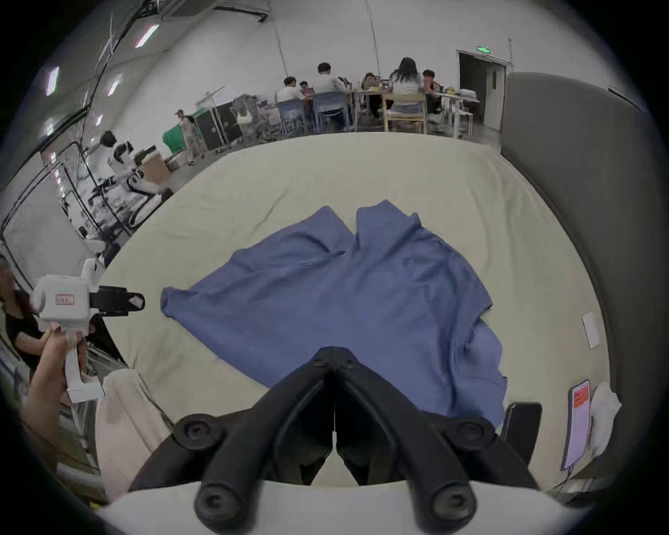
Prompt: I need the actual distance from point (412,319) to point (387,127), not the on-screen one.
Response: 283.6 centimetres

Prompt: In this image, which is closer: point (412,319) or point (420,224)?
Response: point (412,319)

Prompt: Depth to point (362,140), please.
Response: 92.3 centimetres

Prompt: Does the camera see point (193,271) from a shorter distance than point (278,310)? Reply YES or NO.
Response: NO

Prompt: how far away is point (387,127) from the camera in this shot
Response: 221.0 centimetres

